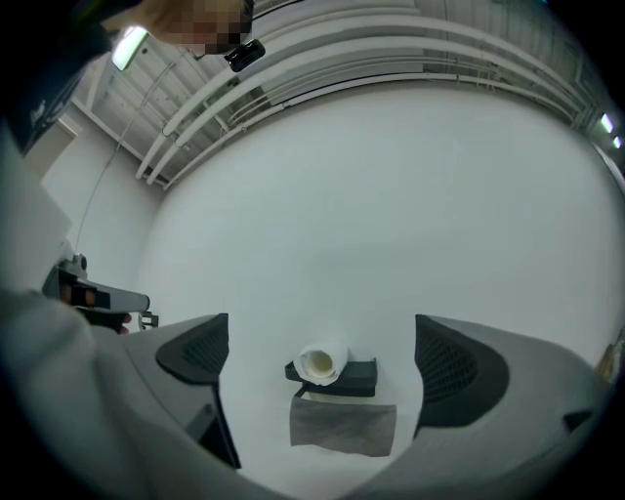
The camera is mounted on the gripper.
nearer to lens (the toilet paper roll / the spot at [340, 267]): the toilet paper roll
